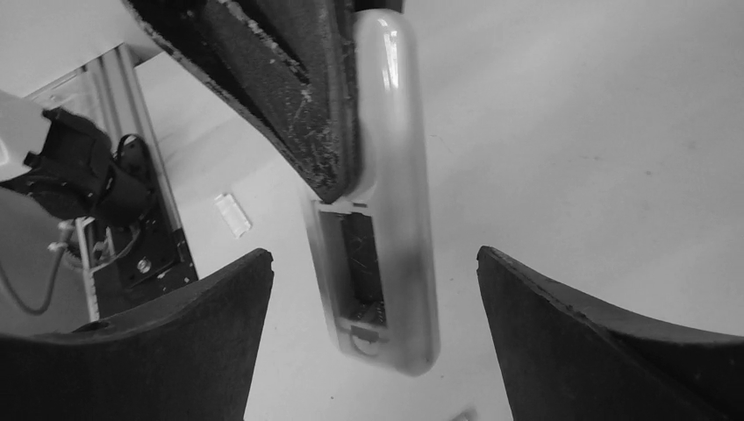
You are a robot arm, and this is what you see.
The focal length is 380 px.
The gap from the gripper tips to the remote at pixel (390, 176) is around 1.9 inches.
